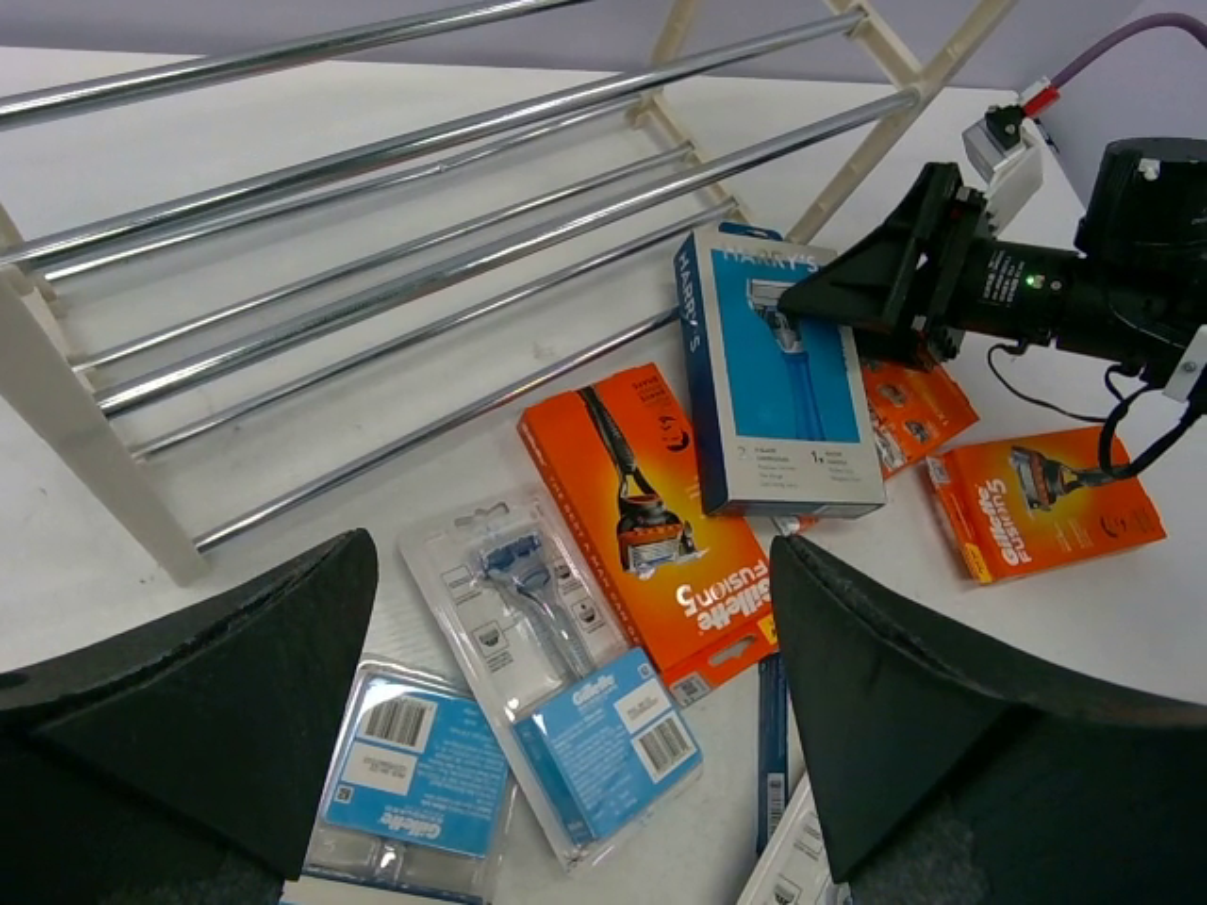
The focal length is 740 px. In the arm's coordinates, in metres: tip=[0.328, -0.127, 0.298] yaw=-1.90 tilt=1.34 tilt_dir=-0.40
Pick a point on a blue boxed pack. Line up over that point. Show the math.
Blue boxed pack: at (417, 796)
Spot straight below the gripper: (440, 705)
Offset right in the image ≈ -0.006 m
Offset up in the image ≈ -0.043 m
Image right, in the arm's axes = (cos(yaw), sin(yaw)) = (cos(-1.90), sin(-1.90)) = (-0.323, -0.946)
Image up, in the arm's axes = (-sin(yaw), cos(yaw)) = (0.946, -0.323)
Move = offset right × image right + offset up × image up = -0.006 × (-0.323, -0.946) + (-0.043) × (0.946, -0.323) = (-0.039, 0.020) m
Goal = tip + move = (0.328, -0.127) + (-0.039, 0.020) = (0.289, -0.107) m
Distance to move = √((-0.039)² + 0.020²) = 0.044 m
Lined up already (within 0.02 m)? 0.044 ≥ 0.02, so no
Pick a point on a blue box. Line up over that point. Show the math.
Blue box: at (610, 745)
Spot straight below the gripper: (440, 705)
Offset right in the image ≈ 0.086 m
Offset up in the image ≈ -0.017 m
Image right, in the arm's axes = (cos(yaw), sin(yaw)) = (cos(-1.90), sin(-1.90)) = (-0.323, -0.946)
Image up, in the arm's axes = (-sin(yaw), cos(yaw)) = (0.946, -0.323)
Move = offset right × image right + offset up × image up = 0.086 × (-0.323, -0.946) + (-0.017) × (0.946, -0.323) = (-0.044, -0.076) m
Goal = tip + move = (0.328, -0.127) + (-0.044, -0.076) = (0.284, -0.203) m
Distance to move = √((-0.044)² + (-0.076)²) = 0.088 m
Lined up already (within 0.02 m)? 0.088 ≥ 0.02, so no
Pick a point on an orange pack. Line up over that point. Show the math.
Orange pack: at (685, 579)
Spot straight below the gripper: (440, 705)
Offset right in the image ≈ 0.134 m
Offset up in the image ≈ 0.078 m
Image right, in the arm's axes = (cos(yaw), sin(yaw)) = (cos(-1.90), sin(-1.90)) = (-0.323, -0.946)
Image up, in the arm's axes = (-sin(yaw), cos(yaw)) = (0.946, -0.323)
Move = offset right × image right + offset up × image up = 0.134 × (-0.323, -0.946) + 0.078 × (0.946, -0.323) = (0.031, -0.152) m
Goal = tip + move = (0.328, -0.127) + (0.031, -0.152) = (0.359, -0.279) m
Distance to move = √(0.031² + (-0.152)²) = 0.155 m
Lined up already (within 0.02 m)? 0.155 ≥ 0.02, so no
